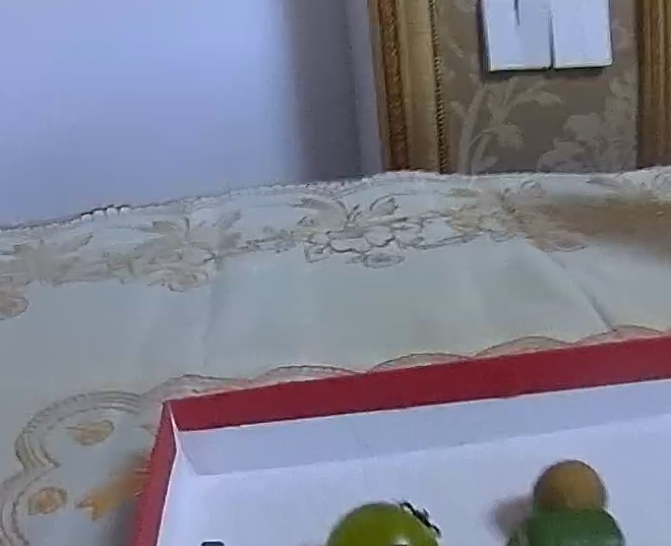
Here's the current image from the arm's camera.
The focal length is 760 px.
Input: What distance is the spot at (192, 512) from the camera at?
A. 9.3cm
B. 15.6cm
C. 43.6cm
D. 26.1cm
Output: D
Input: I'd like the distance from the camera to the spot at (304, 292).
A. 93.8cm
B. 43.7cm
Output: B
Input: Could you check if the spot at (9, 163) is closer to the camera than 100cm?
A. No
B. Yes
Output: B
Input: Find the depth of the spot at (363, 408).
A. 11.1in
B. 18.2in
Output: A
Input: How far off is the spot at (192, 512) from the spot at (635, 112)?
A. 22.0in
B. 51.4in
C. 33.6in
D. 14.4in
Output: C
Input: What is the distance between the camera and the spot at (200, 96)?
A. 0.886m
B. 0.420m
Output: A
